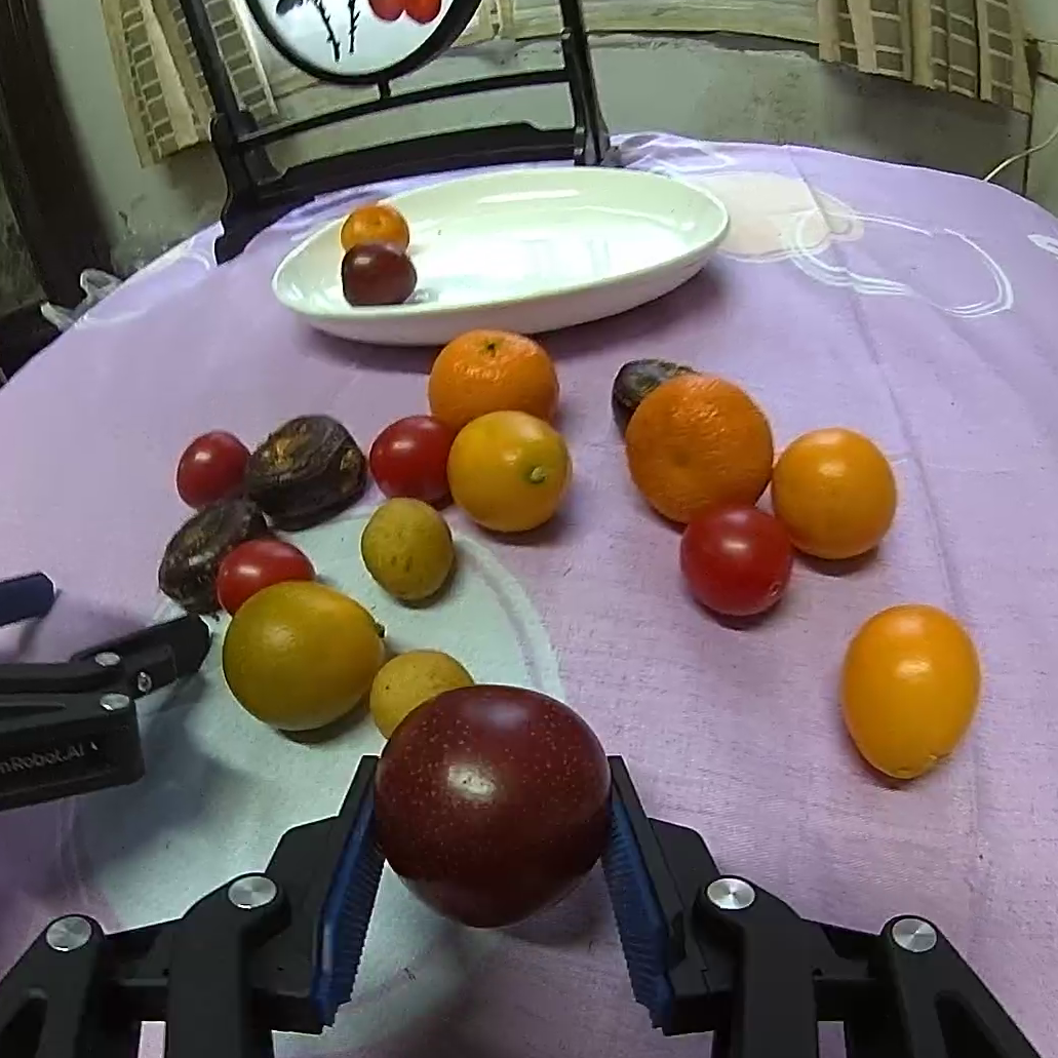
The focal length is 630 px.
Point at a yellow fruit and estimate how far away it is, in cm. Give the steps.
Position in the image: (305, 653)
Endpoints: (266, 722), (332, 589)
Span in pixels = √((332 − 266)² + (722 − 589)²) = 148 px
Real span ≈ 3.7 cm
Depth = focal length × real span ÷ span in pixels = 630 × 3.7 ÷ 148 = 15.8 cm
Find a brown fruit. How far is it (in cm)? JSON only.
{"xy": [493, 783], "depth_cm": 9.2}
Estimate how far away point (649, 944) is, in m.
0.072
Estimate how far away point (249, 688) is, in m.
0.148
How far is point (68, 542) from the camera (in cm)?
24.7
